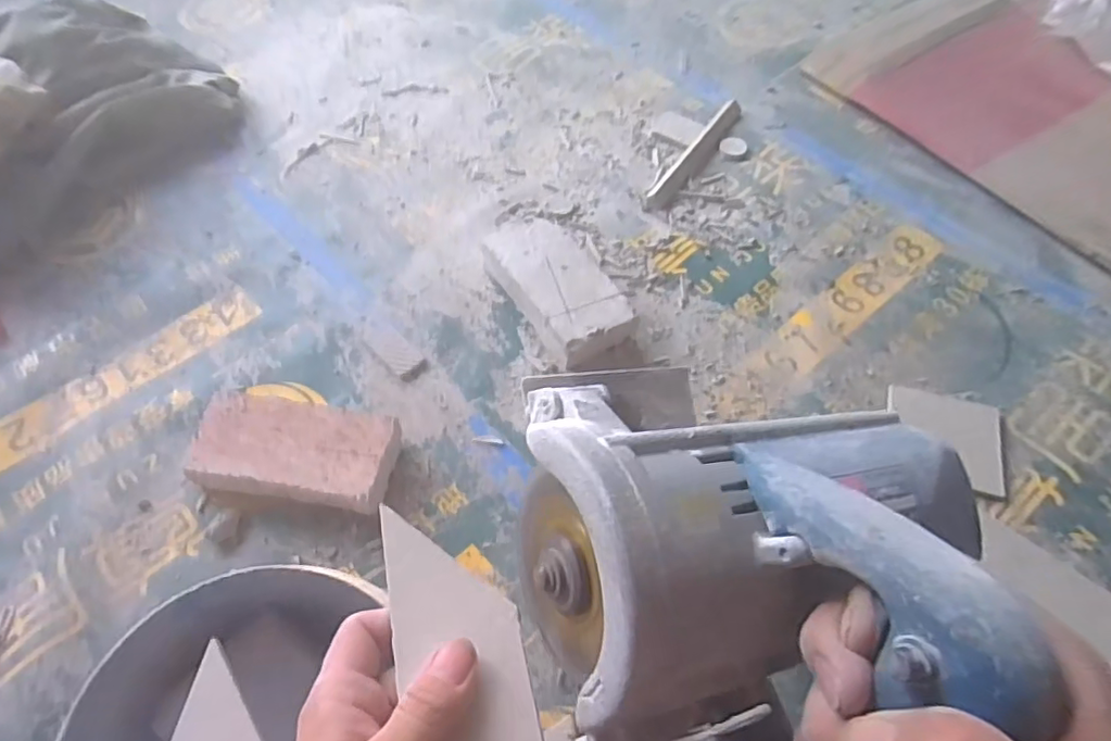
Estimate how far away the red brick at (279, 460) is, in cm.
70.8
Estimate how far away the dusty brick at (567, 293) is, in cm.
81.8
